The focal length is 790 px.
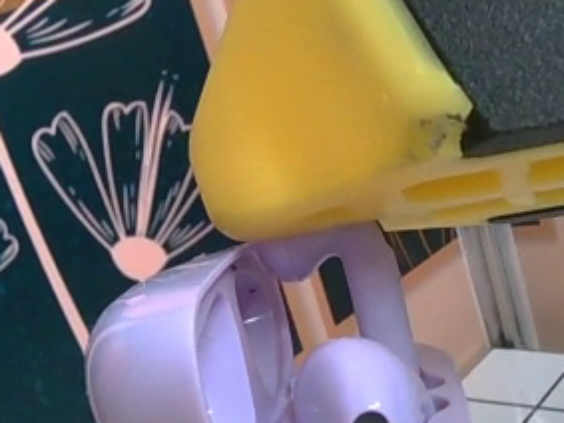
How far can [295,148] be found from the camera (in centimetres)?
8.2

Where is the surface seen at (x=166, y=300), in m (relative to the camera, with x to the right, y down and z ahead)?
(-0.011, 0.008, 0.075)

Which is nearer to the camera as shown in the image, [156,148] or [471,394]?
[156,148]

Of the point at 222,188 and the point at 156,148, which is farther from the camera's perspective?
the point at 156,148

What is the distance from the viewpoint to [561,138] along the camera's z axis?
0.221ft

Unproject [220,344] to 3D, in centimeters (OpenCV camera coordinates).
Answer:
(-0.6, 1.3, 7.9)

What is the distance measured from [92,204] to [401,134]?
48.6 centimetres

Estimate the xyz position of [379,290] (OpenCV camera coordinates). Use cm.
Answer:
(1.1, 0.9, 8.7)

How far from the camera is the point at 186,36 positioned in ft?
1.96

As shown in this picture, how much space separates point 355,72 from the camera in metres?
0.07

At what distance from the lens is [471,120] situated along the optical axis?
6.7cm

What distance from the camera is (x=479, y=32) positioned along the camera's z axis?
67 millimetres

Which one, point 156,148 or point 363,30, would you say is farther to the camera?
point 156,148

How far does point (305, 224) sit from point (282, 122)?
12 mm

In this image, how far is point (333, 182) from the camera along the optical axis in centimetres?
7.9

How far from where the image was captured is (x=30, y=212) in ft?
1.67

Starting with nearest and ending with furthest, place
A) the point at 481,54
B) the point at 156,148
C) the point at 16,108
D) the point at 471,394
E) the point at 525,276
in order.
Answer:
the point at 481,54 < the point at 16,108 < the point at 156,148 < the point at 471,394 < the point at 525,276

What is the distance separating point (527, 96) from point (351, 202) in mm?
23

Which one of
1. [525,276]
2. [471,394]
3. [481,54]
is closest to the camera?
[481,54]

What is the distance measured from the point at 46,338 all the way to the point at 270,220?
45.3 centimetres

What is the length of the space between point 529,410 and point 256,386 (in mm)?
641

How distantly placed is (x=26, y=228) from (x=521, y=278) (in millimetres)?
528

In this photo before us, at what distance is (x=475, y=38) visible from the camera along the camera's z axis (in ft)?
0.22
